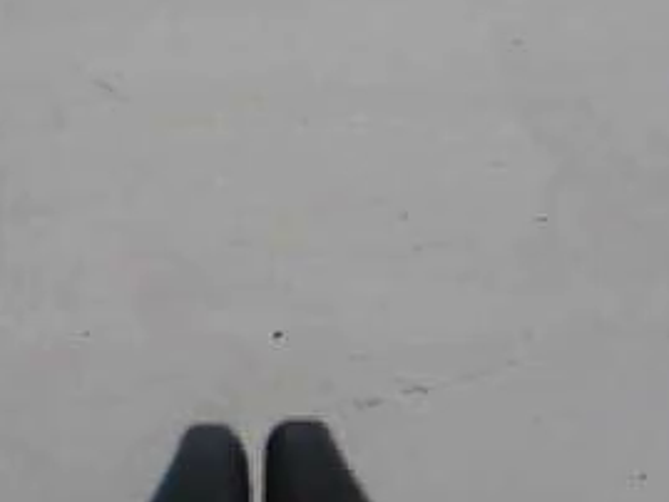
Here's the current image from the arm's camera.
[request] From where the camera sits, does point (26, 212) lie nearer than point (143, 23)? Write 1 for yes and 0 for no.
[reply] 1
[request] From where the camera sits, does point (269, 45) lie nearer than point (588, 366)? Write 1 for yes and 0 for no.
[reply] 0
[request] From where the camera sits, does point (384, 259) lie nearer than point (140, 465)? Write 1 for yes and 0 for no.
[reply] 0
